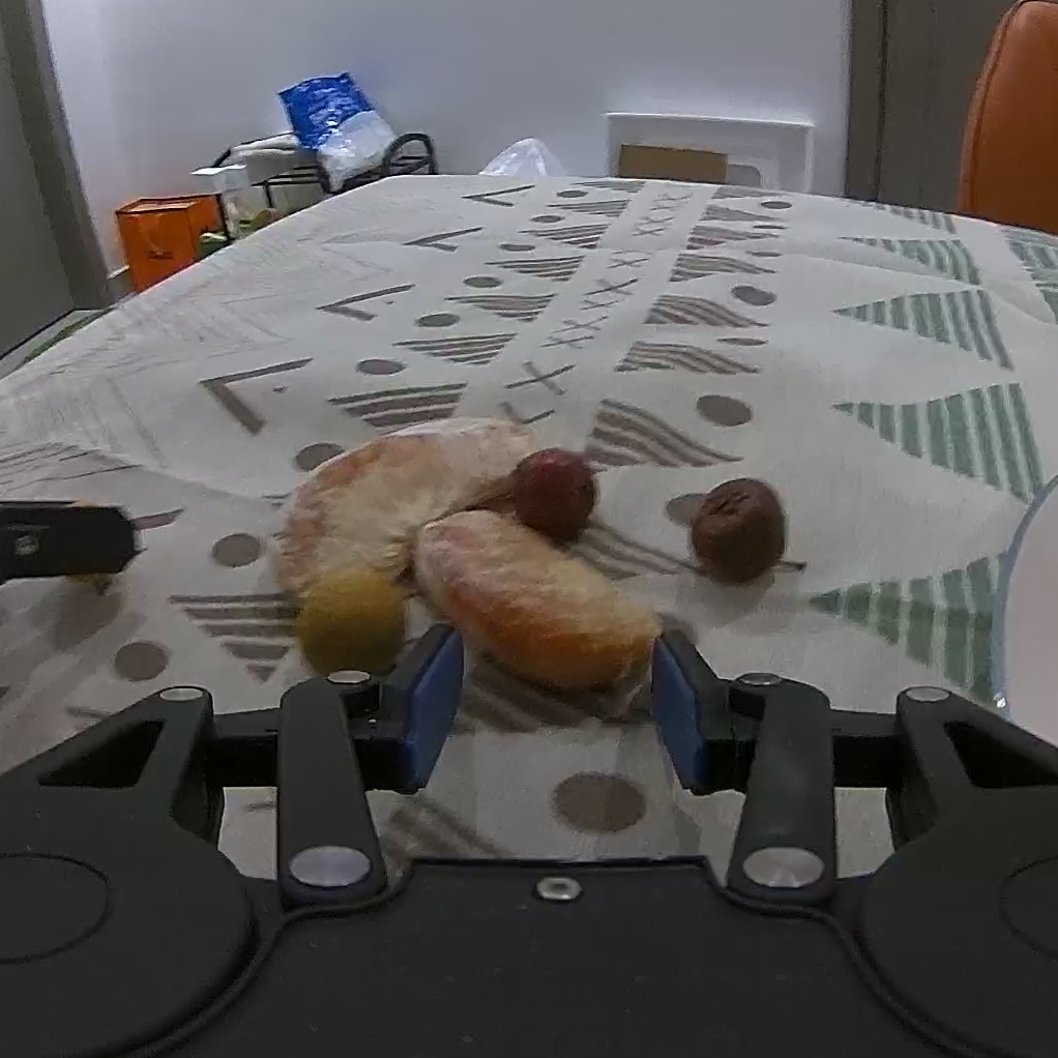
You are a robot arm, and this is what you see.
1. If the picture were rotated 270 degrees clockwise, would the wrinkled dark brown fruit located at (741, 517) appear above or below the dull yellow round fruit located at (350, 624)?
above
2. From which side of the photo should a sideways-moving cover start so that the dull yellow round fruit located at (350, 624) stays visible longer than the wrinkled dark brown fruit located at (741, 517), right or left?
right
